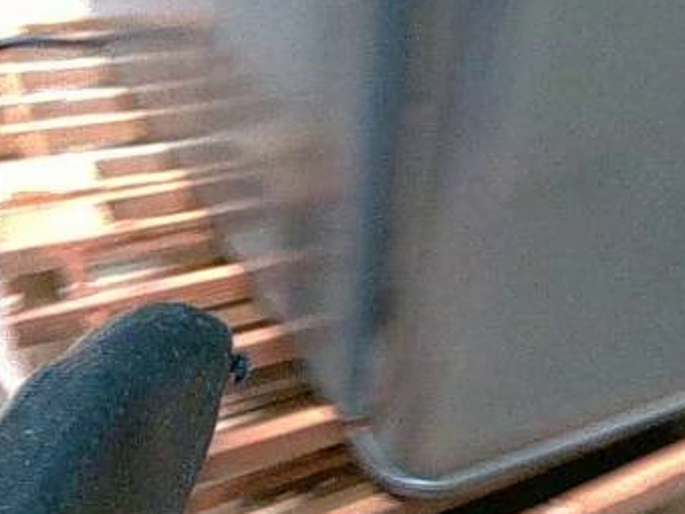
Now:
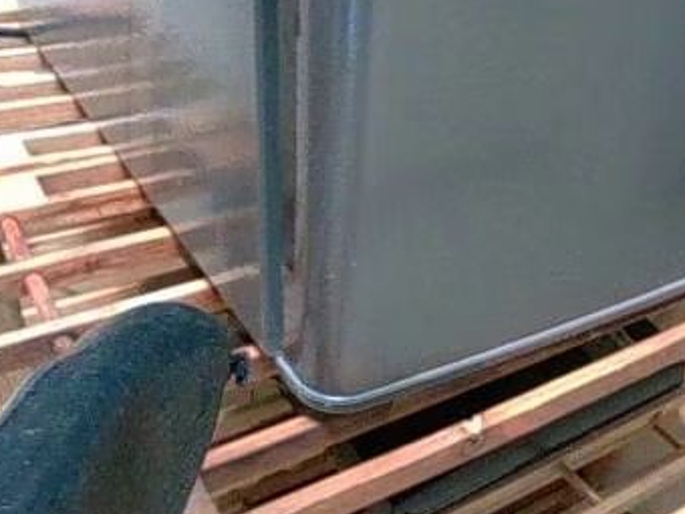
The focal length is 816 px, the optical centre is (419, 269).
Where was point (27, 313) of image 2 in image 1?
hidden
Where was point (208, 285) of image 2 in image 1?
[275, 333]
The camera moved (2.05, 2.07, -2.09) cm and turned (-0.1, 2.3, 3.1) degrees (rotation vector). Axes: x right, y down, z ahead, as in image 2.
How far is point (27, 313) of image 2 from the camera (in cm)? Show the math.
In image 1: hidden, so can't triangulate
Depth by eye ~ 33.2 cm
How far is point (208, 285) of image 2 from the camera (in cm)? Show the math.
In image 1: (275, 333)
Lens distortion: small
With the camera's turn undone = (275, 333) rotated by (0.1, -2.3, -3.1) degrees = (245, 341)
Parallax in y = 341 - 285 = 56 px
Pixels from centre = 341 - 269 = 72 px
Depth = (focal length * move down - pixels from centre * move ahead) / parallax = (816 * 2.07 - 72 * (-2.09)) / 56 = (1689.12 - (-150.48)) / 56 = 1839.6 / 56 = 32.9 cm
